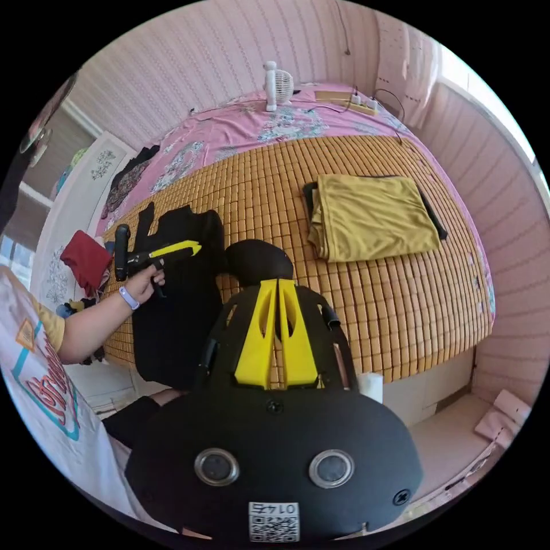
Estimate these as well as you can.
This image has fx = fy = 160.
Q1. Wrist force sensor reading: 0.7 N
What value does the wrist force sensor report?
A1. It reports 0.7 N.

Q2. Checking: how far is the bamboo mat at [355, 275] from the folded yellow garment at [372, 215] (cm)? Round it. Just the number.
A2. 14

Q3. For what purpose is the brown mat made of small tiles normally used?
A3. It is normally used to provide a cool surface for sleeping or resting.

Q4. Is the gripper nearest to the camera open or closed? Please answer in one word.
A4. Closed

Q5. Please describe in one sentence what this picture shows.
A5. The picture shows a fisheye view of a bedroom in which a person holds a black and yellow device over dark clothing on a tiled mat, with a folded yellow garment lying nearby.

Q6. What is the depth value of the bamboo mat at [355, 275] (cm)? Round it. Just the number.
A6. 30

